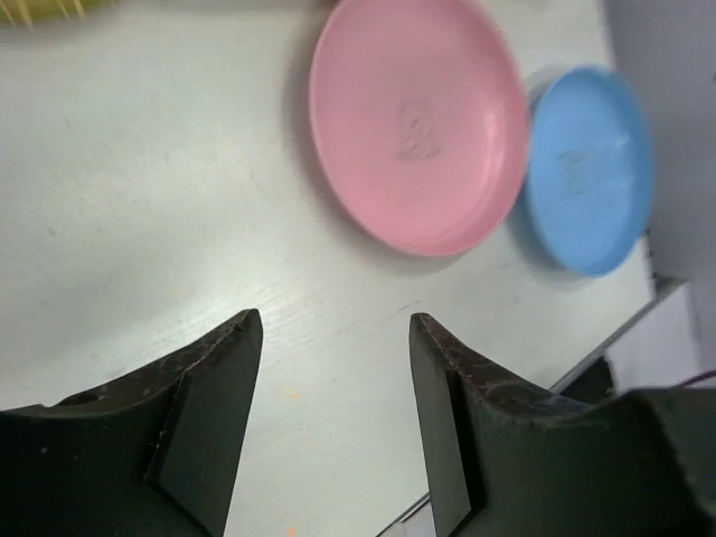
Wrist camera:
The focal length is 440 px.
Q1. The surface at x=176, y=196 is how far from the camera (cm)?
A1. Looks like 25.9 cm.

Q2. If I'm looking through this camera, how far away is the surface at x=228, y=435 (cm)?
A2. 11.4 cm.

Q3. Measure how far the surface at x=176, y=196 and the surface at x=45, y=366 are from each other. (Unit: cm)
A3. Around 11.5 cm, point to point.

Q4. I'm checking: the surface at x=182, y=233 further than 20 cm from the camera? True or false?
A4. true

